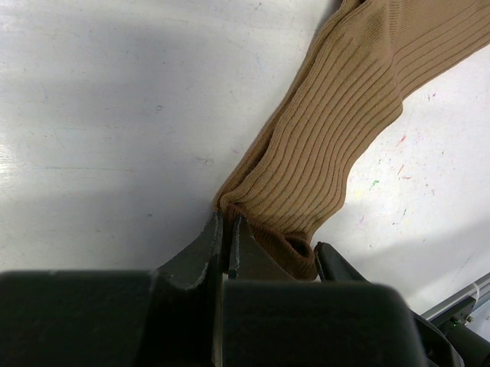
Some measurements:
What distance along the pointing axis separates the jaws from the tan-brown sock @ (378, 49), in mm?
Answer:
around 80mm
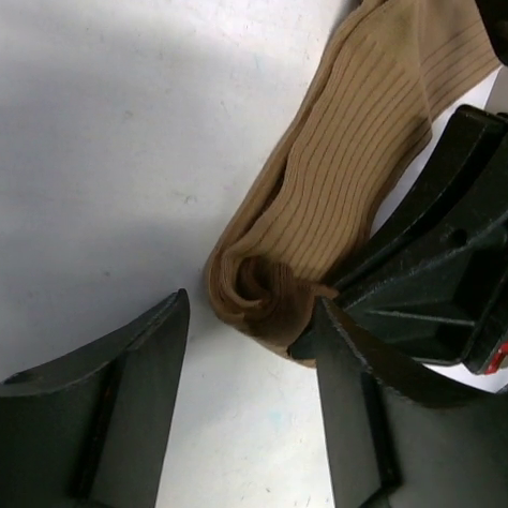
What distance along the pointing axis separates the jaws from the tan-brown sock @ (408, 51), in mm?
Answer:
around 100mm
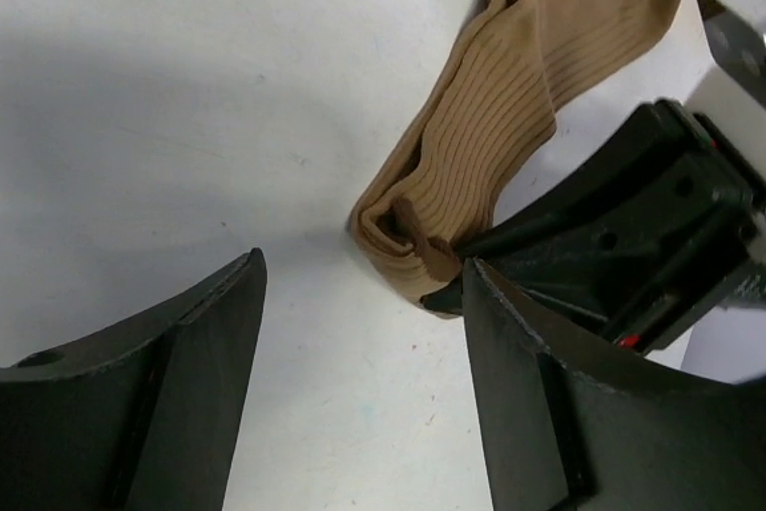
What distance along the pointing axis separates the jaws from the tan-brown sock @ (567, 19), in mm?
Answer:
around 168mm
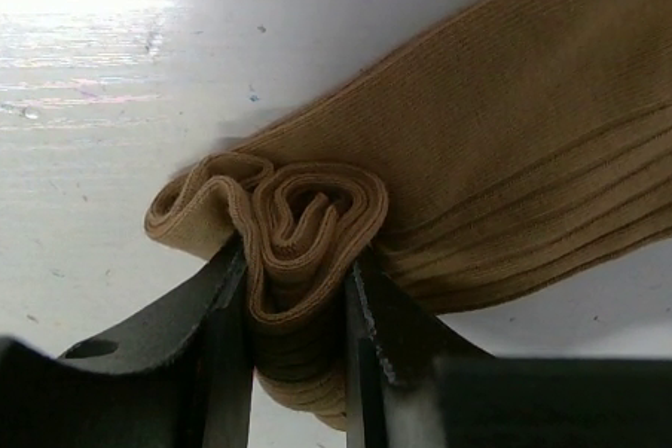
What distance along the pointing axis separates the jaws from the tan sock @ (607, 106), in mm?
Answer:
around 15mm
